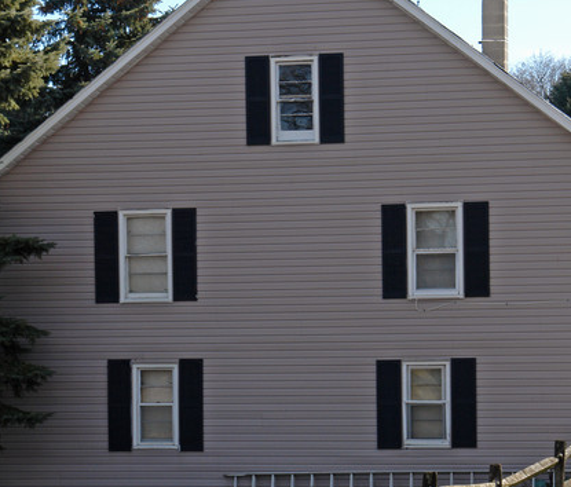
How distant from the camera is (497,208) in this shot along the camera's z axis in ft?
66.1

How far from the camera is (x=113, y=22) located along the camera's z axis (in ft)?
123

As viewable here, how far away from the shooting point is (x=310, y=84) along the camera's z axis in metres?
20.8

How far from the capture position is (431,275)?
20474 mm

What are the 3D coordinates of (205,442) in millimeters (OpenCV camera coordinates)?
(-1369, 3413, 20934)

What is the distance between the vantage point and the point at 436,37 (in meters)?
20.3

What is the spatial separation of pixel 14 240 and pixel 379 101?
6601 mm

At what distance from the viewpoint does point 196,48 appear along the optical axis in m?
21.0

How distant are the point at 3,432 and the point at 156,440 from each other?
8.93ft

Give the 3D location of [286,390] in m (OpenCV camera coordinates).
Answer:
(0.02, 2.50, 20.73)

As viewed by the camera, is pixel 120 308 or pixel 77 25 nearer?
pixel 120 308

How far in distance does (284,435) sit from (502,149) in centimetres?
610

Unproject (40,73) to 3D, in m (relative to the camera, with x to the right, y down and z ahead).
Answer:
(-5.05, -3.50, 24.97)

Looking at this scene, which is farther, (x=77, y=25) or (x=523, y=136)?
(x=77, y=25)

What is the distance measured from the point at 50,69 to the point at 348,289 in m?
8.78

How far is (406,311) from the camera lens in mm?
20409

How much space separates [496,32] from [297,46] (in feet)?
19.0

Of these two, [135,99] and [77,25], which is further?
[77,25]

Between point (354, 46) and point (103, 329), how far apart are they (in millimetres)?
6577

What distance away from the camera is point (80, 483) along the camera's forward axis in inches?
839

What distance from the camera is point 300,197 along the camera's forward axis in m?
20.8
